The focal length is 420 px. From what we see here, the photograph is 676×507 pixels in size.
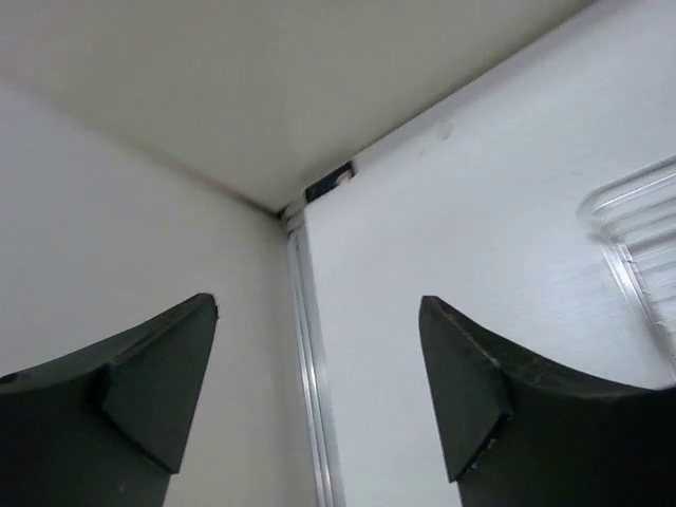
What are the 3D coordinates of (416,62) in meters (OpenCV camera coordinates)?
(0.113, -0.255, 0.539)

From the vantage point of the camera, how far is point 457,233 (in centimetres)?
52.7

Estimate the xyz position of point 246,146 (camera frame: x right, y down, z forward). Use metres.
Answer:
(-0.127, -0.169, 0.631)

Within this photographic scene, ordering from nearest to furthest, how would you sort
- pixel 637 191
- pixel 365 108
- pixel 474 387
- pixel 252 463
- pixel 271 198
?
1. pixel 474 387
2. pixel 637 191
3. pixel 252 463
4. pixel 365 108
5. pixel 271 198

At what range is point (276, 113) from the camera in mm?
582

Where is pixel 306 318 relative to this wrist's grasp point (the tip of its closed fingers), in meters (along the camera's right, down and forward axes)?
(-0.032, 0.083, 0.529)

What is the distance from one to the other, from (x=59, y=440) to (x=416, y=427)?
1.575 ft

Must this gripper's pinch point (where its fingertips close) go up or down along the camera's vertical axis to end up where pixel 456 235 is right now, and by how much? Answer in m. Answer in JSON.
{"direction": "up", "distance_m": 0.045}

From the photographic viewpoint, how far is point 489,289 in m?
0.480

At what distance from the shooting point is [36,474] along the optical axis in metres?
0.064

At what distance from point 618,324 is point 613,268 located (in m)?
0.056

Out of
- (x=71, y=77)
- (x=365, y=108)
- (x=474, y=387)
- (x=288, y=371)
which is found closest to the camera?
(x=474, y=387)

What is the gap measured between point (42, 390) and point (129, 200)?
1.796ft

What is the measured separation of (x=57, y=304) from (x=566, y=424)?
0.495 m

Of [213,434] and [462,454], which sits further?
[213,434]

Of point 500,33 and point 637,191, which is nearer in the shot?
point 637,191

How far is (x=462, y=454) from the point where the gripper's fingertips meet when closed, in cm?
7.0

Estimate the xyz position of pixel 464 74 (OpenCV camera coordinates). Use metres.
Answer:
(0.185, -0.252, 0.567)

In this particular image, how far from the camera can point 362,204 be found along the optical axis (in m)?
0.643

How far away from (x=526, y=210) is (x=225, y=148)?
1.410ft

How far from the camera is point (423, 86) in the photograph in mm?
576

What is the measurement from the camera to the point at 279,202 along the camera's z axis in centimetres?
77.1

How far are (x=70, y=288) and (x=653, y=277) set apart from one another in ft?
1.940

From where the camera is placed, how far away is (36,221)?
0.448 m

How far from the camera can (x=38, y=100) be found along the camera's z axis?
19.73 inches

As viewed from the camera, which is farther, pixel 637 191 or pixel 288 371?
pixel 288 371

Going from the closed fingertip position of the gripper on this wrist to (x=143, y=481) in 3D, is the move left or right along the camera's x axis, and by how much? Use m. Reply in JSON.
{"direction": "left", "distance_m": 0.037}
